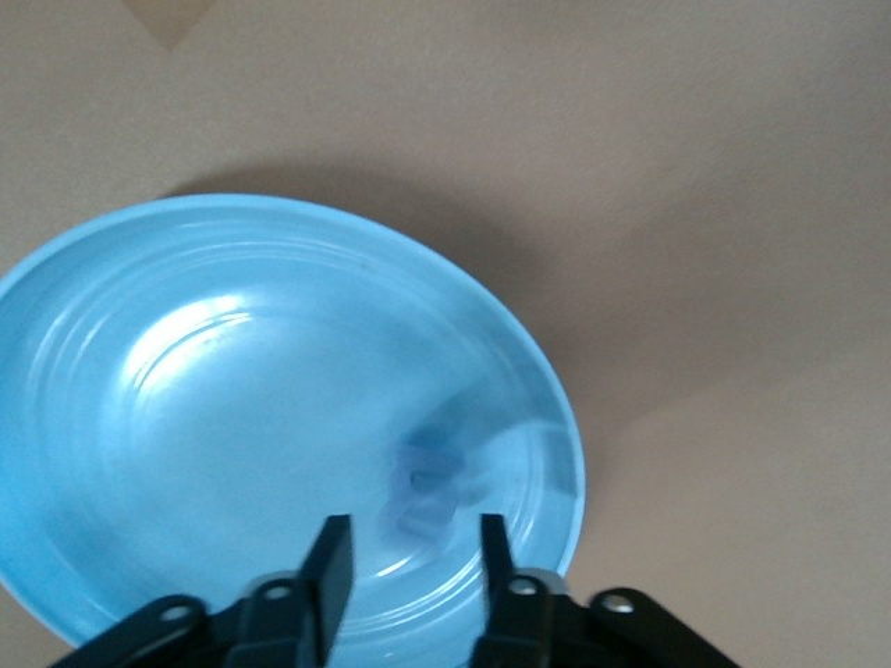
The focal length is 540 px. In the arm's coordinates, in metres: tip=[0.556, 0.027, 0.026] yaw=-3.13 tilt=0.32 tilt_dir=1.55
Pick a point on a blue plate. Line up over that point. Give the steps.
Blue plate: at (233, 369)
Spot straight below the gripper: (420, 486)
Error right in the image ~ -0.058 m
Error up in the image ~ 0.047 m
Image right, in the arm's axes = (cos(yaw), sin(yaw)) = (cos(-3.13), sin(-3.13)) = (-1.000, -0.012)
Image up, in the arm's axes = (-sin(yaw), cos(yaw)) = (0.012, -1.000)
Move = error right * image right + error up * image up = -0.058 * (-1.000, -0.012) + 0.047 * (0.012, -1.000) = (0.059, -0.046) m
New position = tip + move = (0.556, 0.027) + (0.059, -0.046) = (0.615, -0.019) m
Distance to move = sqrt(0.059**2 + (-0.046)**2) = 0.075 m
Lined up before moving (within 0.02 m)? 0.075 >= 0.02, so no
